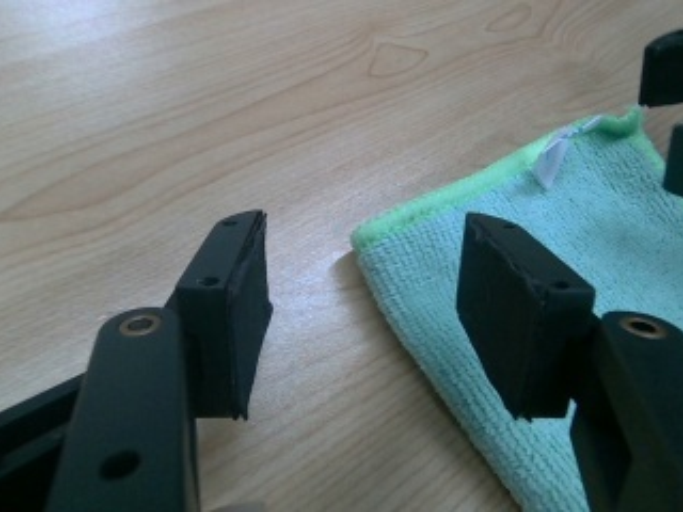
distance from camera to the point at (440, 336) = 4.4in
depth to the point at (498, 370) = 3.4in
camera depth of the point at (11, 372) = 4.0in
